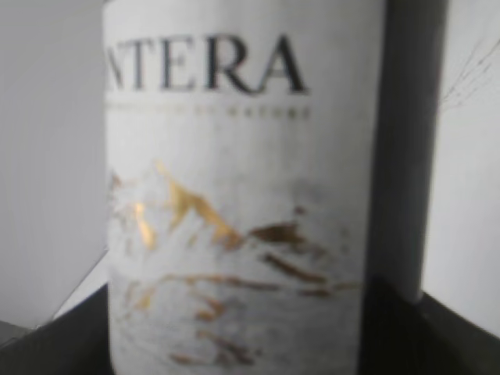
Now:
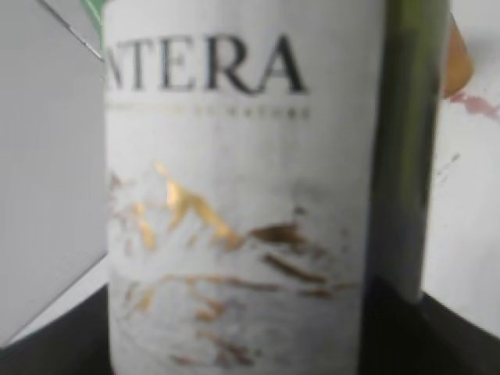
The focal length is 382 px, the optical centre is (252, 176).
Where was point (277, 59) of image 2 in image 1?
moved
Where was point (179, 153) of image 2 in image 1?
moved
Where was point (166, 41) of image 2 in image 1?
moved
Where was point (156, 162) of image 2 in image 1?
moved
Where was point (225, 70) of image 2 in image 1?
moved
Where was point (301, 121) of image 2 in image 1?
moved
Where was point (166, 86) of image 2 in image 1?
moved
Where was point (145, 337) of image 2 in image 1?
moved
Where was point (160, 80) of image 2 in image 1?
moved
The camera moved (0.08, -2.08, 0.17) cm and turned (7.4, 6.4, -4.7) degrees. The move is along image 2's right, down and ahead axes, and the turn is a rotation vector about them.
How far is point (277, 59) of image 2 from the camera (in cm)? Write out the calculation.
In image 1: it moved, so can't triangulate
Depth by eye ≈ 5.9 cm
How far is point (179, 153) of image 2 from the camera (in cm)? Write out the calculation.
In image 1: it moved, so can't triangulate
Depth by eye ≈ 6.2 cm
